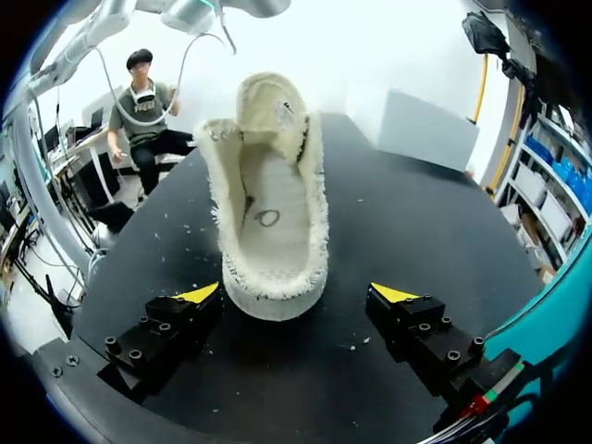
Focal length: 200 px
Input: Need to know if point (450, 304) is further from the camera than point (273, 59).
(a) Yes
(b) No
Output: b
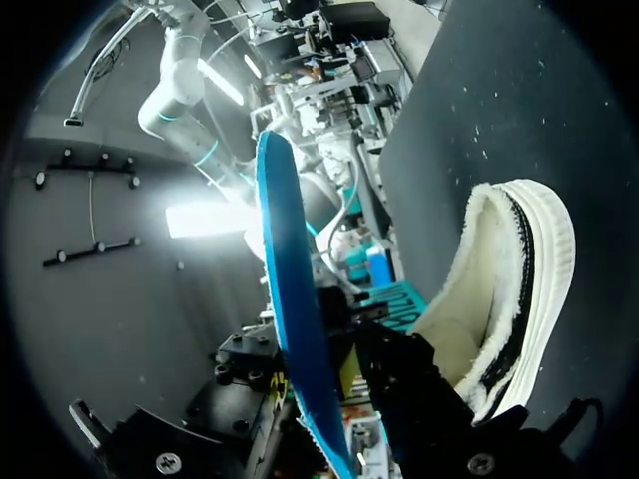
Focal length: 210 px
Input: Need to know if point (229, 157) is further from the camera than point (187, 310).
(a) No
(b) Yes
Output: a
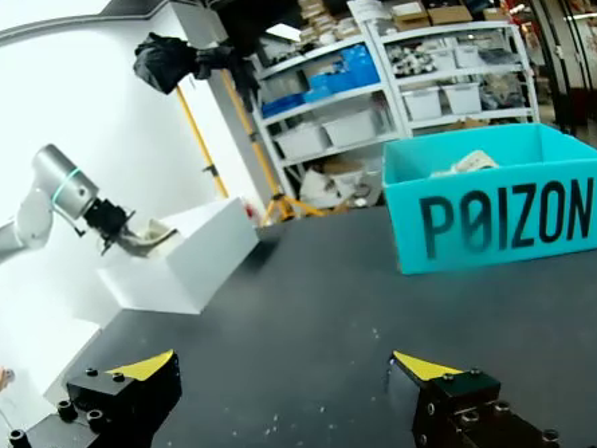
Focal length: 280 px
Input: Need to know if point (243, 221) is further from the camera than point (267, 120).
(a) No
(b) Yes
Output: a
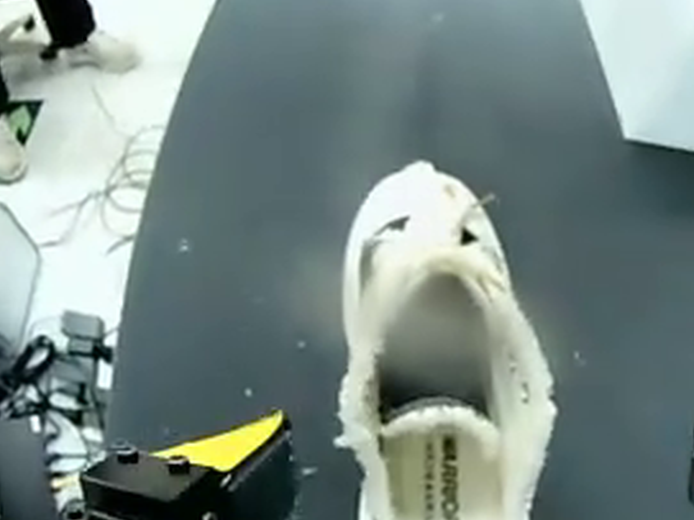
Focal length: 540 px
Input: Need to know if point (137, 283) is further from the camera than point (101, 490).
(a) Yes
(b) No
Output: a
